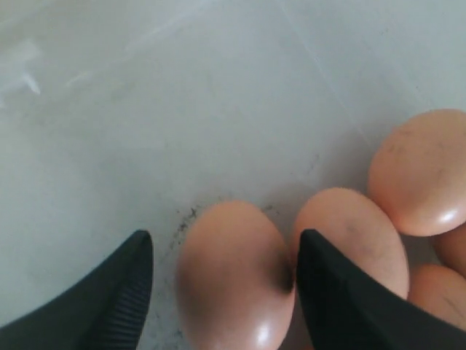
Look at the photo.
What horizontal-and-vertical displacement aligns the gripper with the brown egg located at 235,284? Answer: 0.1 inches to the right; 0.2 inches down
